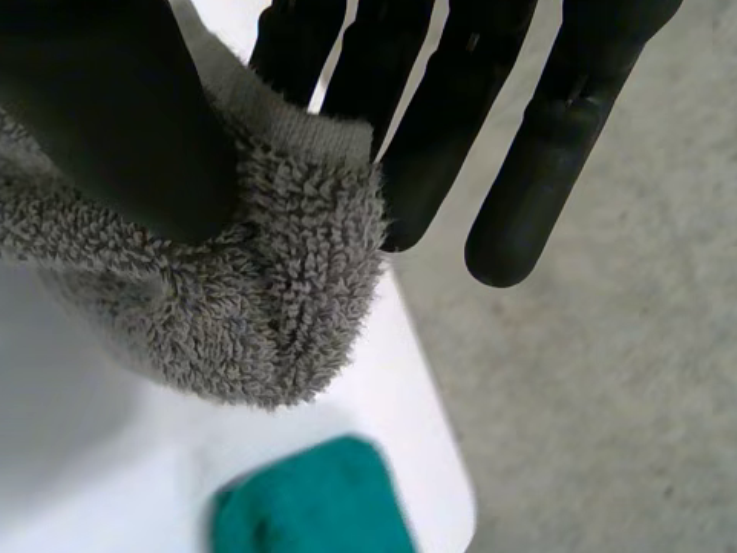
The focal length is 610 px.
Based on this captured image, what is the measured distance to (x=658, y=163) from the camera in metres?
0.608

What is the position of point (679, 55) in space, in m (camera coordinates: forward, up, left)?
(0.586, 0.207, -0.290)

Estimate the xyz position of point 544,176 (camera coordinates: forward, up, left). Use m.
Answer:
(0.127, 0.020, -0.036)

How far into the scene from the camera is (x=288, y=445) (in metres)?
0.485

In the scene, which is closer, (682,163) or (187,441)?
(187,441)

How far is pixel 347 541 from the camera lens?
42.0 centimetres

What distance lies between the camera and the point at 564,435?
27.27 inches

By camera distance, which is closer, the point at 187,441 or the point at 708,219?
the point at 187,441

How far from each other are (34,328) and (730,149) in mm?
598

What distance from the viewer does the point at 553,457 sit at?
70.2cm

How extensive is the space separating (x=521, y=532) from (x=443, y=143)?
70.3 cm

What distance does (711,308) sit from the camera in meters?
0.608

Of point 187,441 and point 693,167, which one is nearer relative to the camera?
point 187,441

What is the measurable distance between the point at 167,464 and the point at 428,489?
0.354 meters

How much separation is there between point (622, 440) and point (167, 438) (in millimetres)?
492

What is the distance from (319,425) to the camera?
1.732 feet

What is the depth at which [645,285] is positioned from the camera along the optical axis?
0.631 m
